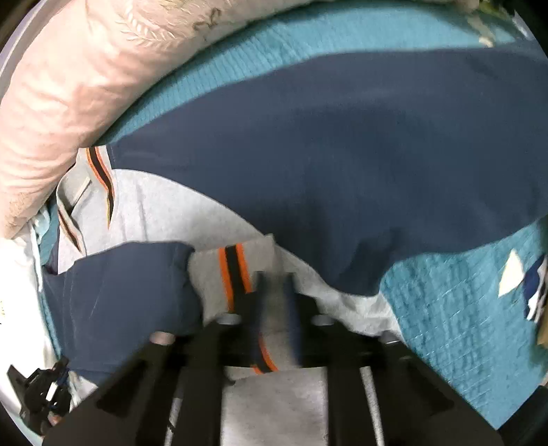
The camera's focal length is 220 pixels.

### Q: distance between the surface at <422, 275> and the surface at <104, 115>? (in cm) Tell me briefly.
Looks like 38.3 centimetres.

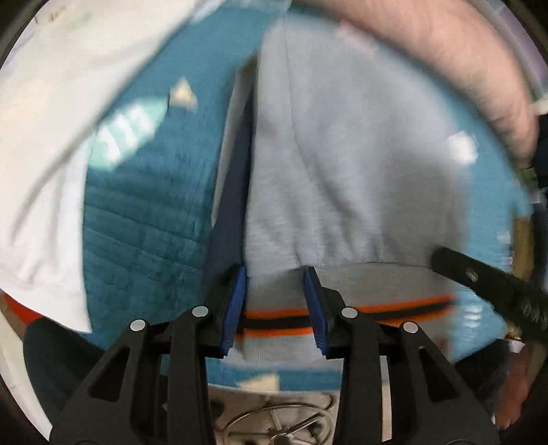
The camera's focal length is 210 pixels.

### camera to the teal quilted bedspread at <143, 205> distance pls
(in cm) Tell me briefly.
Maybe 11.9 centimetres.

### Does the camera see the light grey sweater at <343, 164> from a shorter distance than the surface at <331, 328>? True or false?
False.

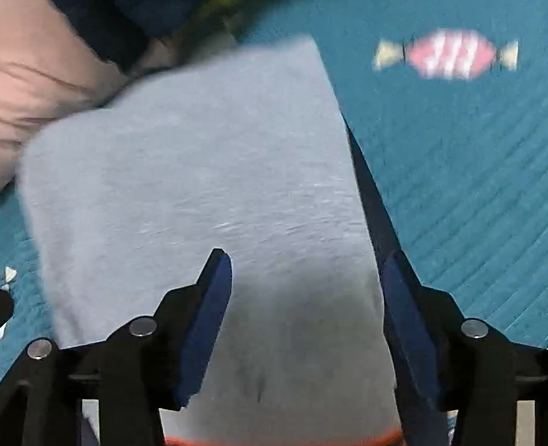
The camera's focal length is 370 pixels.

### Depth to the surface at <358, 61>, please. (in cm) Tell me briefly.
Maybe 35.9 centimetres.

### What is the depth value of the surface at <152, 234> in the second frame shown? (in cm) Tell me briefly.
Looks like 11.7 centimetres.

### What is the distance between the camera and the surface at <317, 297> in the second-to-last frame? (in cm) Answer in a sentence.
It's roughly 8.8 centimetres from the lens.

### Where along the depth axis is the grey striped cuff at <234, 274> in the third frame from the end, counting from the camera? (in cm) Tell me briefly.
13.2 centimetres or so.

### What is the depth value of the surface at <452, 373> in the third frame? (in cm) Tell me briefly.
6.7 centimetres or so.

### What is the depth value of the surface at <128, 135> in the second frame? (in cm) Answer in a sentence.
The surface at <128, 135> in the second frame sits about 12.7 centimetres away.

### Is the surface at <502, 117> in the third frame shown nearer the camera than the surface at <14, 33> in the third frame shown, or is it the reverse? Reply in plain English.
The surface at <502, 117> in the third frame shown, by the look of it.

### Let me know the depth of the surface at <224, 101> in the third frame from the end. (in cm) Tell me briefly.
Close to 18.4 centimetres.

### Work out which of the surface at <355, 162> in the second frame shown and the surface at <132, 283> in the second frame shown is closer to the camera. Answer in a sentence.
The surface at <132, 283> in the second frame shown is closer to the camera.

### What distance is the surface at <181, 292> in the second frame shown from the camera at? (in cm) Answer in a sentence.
The surface at <181, 292> in the second frame shown sits about 11.3 centimetres away.

